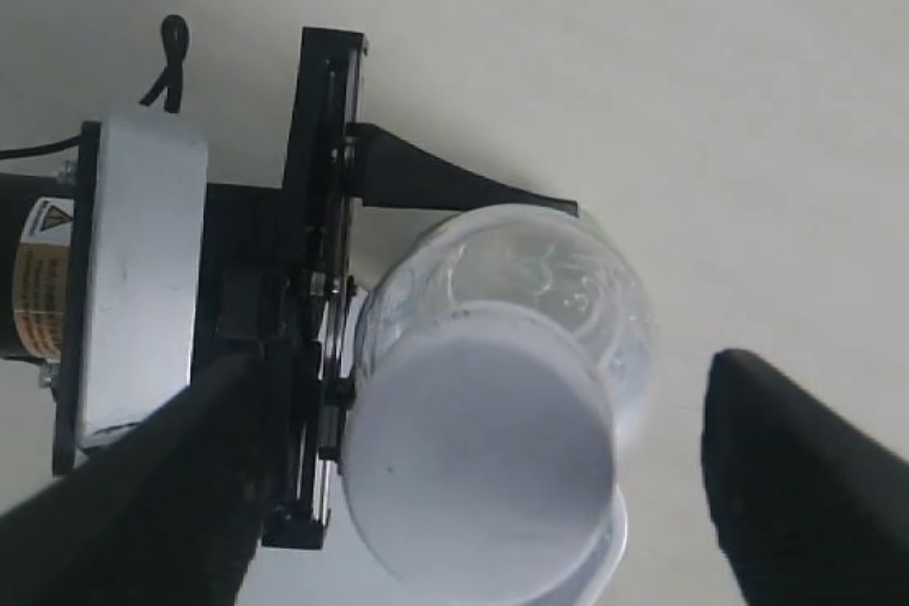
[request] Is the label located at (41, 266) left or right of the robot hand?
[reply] left
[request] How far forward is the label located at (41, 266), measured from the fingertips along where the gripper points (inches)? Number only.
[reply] 4.4
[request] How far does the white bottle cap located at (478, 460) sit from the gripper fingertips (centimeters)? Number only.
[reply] 0.9
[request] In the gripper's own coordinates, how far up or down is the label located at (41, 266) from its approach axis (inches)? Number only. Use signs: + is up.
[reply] -1.2
